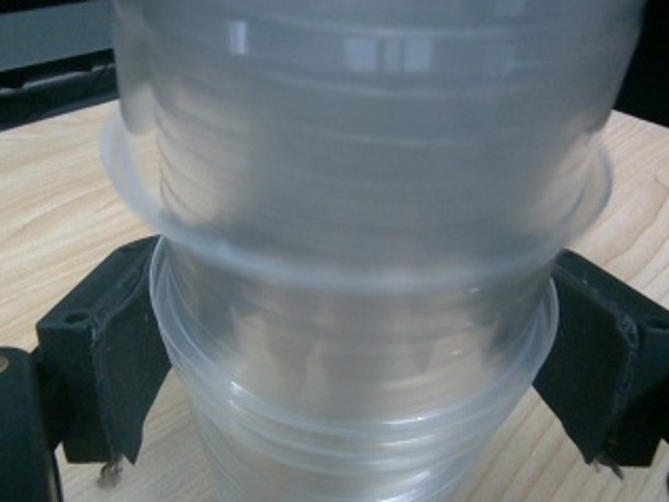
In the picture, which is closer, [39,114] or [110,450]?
[110,450]

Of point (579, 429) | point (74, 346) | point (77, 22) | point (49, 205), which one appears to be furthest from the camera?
point (77, 22)

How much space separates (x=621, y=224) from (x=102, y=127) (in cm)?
35.4

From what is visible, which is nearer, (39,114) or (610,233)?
(610,233)

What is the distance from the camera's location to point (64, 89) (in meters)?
1.749

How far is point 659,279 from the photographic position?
9.87 inches

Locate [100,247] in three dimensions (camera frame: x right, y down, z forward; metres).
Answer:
(-0.128, -0.002, 0.240)

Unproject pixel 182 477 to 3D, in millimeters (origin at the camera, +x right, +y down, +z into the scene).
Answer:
(-54, 80, 157)

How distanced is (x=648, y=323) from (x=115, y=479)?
0.164 metres

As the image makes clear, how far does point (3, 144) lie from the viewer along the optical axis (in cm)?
31.4

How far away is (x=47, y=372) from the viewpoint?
0.065 metres

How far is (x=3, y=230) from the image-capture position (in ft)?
0.804

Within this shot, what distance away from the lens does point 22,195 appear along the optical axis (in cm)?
27.1

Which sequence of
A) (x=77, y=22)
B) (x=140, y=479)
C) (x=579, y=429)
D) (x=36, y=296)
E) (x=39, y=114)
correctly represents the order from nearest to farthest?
(x=579, y=429), (x=140, y=479), (x=36, y=296), (x=77, y=22), (x=39, y=114)

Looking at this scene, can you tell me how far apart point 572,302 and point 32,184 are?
1.022 ft

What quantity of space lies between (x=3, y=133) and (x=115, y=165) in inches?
4.63

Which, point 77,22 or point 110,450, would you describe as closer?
point 110,450

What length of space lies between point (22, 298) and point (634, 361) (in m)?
0.239

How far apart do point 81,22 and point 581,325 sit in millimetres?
1709

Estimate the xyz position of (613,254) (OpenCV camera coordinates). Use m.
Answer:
(0.153, 0.002, 0.264)

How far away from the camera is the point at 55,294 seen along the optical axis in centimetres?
21.3

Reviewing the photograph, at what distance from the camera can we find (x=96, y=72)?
187.7cm

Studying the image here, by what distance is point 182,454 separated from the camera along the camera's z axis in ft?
0.535
